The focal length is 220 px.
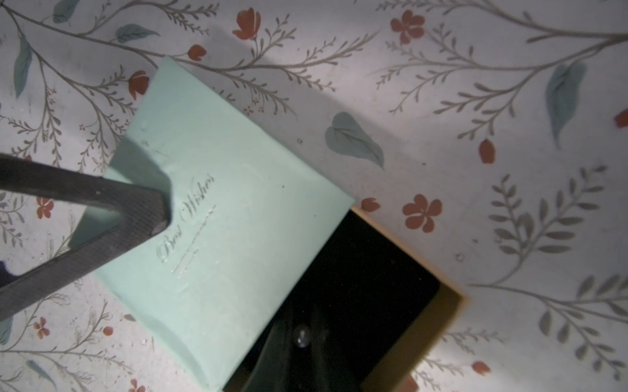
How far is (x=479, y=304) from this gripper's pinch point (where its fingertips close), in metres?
0.078

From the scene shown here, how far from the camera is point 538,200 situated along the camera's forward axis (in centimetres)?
9.4

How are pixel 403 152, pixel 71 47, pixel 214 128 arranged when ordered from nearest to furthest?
pixel 214 128 → pixel 403 152 → pixel 71 47

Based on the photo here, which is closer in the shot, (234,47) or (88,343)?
(234,47)

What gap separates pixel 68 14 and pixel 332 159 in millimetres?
195

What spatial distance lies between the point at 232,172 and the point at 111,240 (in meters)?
0.049

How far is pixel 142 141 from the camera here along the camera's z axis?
0.090 metres

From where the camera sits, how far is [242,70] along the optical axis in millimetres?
119

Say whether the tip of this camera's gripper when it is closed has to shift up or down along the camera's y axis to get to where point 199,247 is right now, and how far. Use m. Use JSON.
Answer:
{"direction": "up", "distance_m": 0.031}

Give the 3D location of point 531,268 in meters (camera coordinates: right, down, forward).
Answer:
(0.097, 0.031, 0.094)

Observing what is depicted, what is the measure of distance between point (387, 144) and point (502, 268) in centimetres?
7.1

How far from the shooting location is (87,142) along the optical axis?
0.141 m

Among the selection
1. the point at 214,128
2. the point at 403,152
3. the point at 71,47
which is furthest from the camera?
the point at 71,47

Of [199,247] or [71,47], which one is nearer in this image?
[199,247]

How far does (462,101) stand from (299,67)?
7.8 centimetres

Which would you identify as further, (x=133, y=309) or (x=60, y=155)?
(x=60, y=155)

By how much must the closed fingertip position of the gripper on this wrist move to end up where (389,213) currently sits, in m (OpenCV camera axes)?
(0.040, -0.041, 0.010)

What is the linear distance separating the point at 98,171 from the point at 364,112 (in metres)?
0.165

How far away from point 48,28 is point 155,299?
0.624 ft

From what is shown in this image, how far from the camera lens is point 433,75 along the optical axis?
0.330 ft

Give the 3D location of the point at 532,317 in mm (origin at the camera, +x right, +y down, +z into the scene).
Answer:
(98, 50, 95)

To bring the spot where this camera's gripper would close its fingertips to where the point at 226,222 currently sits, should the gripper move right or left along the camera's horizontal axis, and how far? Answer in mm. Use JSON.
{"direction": "left", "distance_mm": 30}

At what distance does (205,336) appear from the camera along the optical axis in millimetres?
85

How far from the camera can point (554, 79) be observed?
92 mm

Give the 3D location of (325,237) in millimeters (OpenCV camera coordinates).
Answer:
(7, 15, 76)

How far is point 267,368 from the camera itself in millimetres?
62

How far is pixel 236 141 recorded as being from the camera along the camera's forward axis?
8.2 centimetres
